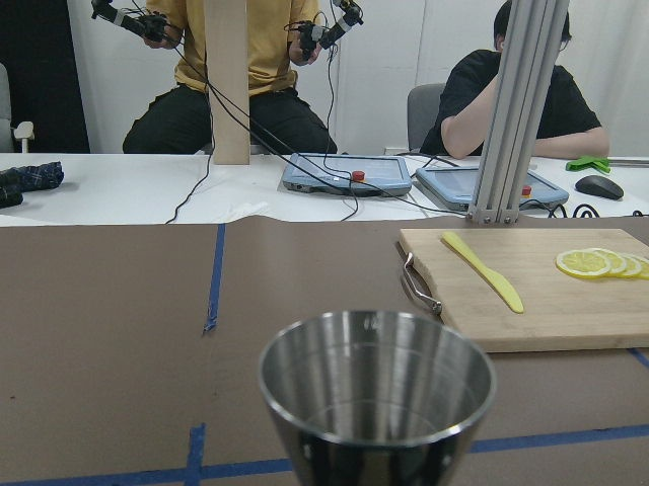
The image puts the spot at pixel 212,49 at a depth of 43.5 inches.
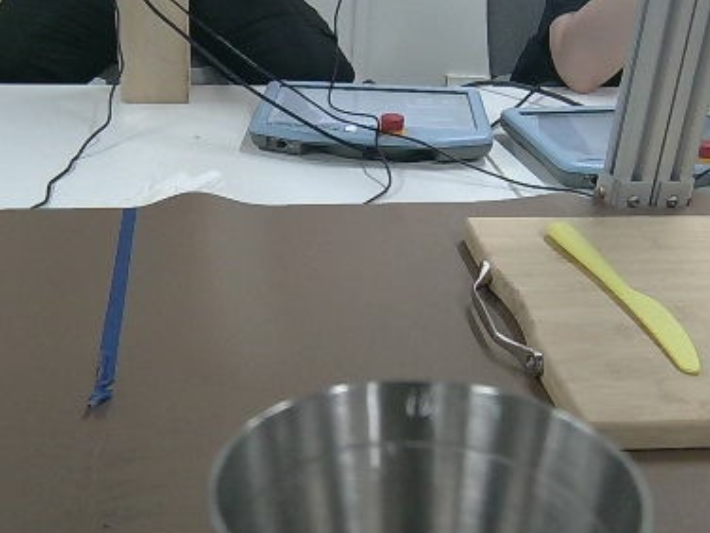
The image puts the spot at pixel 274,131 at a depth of 41.7 inches.
